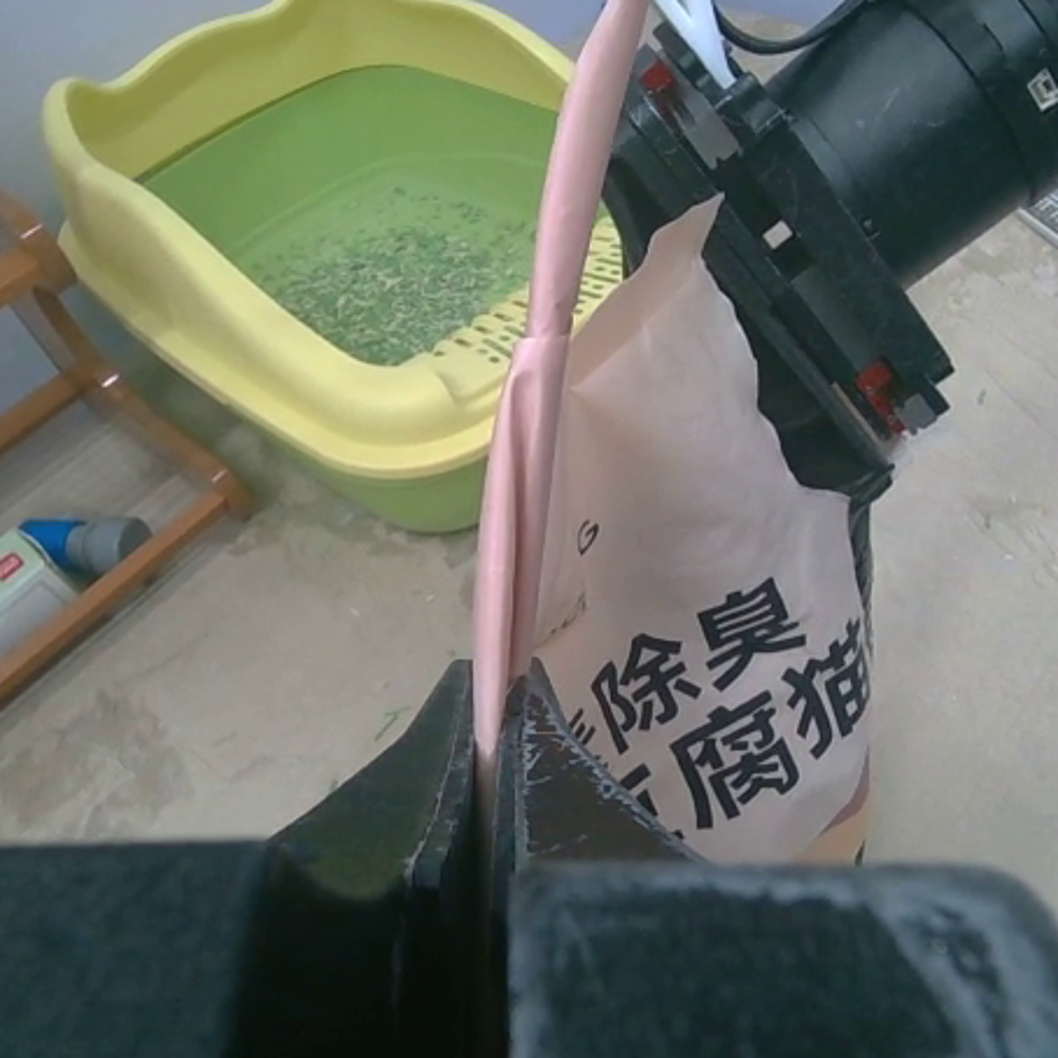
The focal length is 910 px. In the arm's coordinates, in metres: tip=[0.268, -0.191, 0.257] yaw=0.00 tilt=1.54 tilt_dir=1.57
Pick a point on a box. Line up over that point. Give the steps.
Box: pixel (234, 308)
Spot straight below the gripper: (622, 1015)
Offset right in the picture: about -0.147 m
Offset up in the picture: about 0.263 m
Picture right, in the arm's axes = (cos(yaw), sin(yaw)) = (cos(0.00), sin(0.00)) = (1.000, 0.000)
Picture up, in the arm's axes = (-sin(yaw), cos(yaw)) = (0.000, 1.000)
Move = offset right * picture right + offset up * picture up = -0.147 * (1.000, 0.000) + 0.263 * (0.000, 1.000) = (-0.147, 0.263) m
Goal = tip + move = (0.268, -0.191) + (-0.147, 0.263) = (0.121, 0.072) m
Distance to move = sqrt((-0.147)^2 + 0.263^2) = 0.301 m
Lined up already (within 0.02 m)? 0.301 >= 0.02, so no
